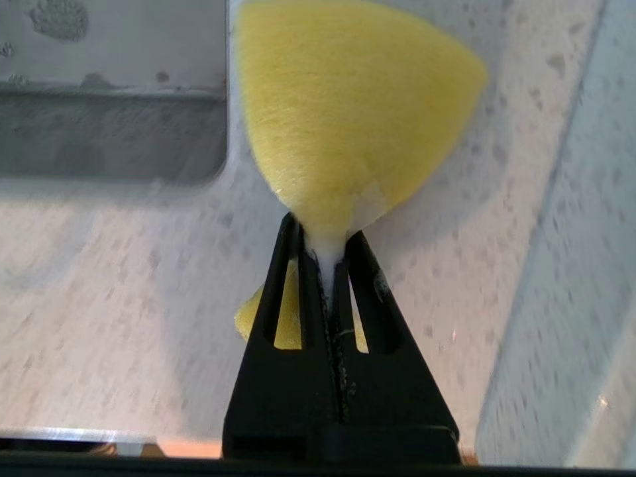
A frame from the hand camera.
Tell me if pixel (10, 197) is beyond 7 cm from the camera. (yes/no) yes
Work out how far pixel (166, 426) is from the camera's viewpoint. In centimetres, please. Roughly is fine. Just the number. 17
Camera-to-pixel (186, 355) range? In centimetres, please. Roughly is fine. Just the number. 16
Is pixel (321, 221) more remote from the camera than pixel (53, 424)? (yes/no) no
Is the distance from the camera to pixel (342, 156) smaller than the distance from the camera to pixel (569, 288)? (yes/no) yes
